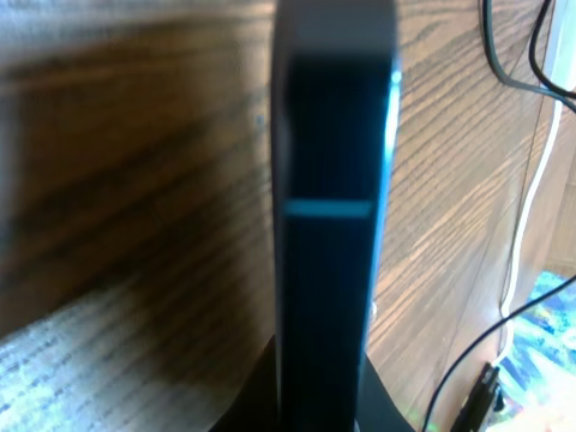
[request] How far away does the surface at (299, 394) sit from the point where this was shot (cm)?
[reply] 6.0
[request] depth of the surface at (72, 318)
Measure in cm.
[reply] 8.9
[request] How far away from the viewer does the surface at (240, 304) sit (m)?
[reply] 0.128
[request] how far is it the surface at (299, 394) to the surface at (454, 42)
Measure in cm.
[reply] 19.7
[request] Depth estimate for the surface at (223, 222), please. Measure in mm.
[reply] 114
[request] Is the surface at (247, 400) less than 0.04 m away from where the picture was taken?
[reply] nope
